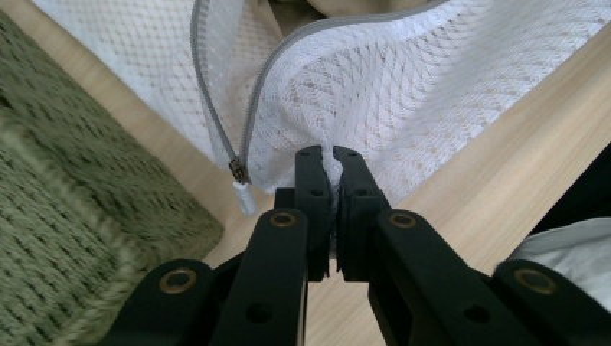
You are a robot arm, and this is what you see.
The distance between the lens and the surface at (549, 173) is 0.218 meters.
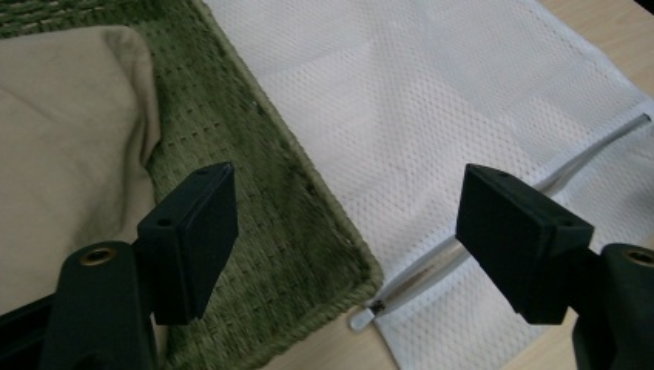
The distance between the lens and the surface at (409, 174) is 0.298 meters.
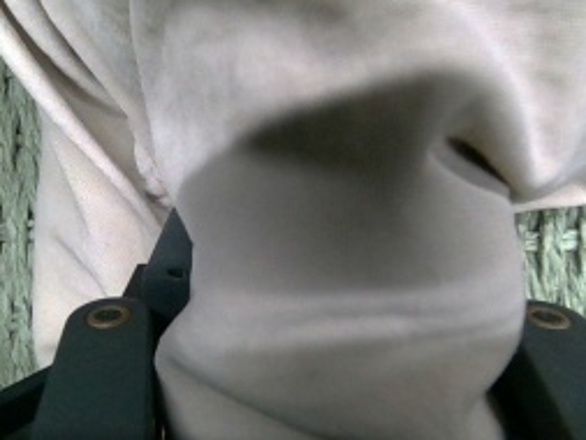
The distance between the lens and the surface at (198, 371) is 0.066 meters.
